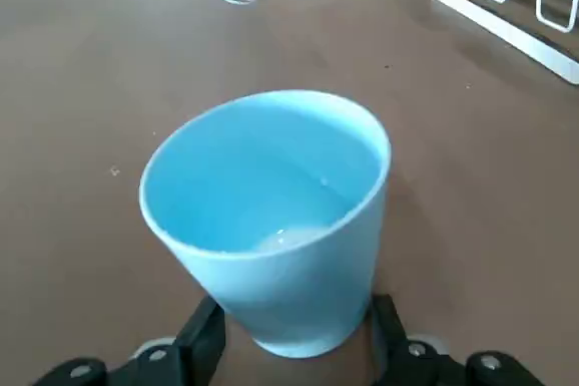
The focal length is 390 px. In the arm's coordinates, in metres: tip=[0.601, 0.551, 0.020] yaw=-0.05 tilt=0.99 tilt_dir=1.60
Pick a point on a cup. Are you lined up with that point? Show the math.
Cup: pixel (271, 220)
Where the gripper would land if lowered straight down: (305, 323)
Gap right in the picture ≈ -0.012 m
Gap up in the picture ≈ 0.036 m
Picture right, in the arm's axes = (cos(yaw), sin(yaw)) = (cos(-0.05), sin(-0.05)) = (0.999, -0.050)
Picture up, in the arm's axes = (-sin(yaw), cos(yaw)) = (0.050, 0.999)
Move = gap right × picture right + gap up × picture up = -0.012 × (0.999, -0.050) + 0.036 × (0.050, 0.999) = (-0.010, 0.037) m
Goal = tip + move = (0.601, 0.551) + (-0.010, 0.037) = (0.591, 0.588) m
Length of the move = √((-0.010)² + 0.037²) = 0.038 m
Lined up (within 0.02 m)? 0.038 ≥ 0.02, so no
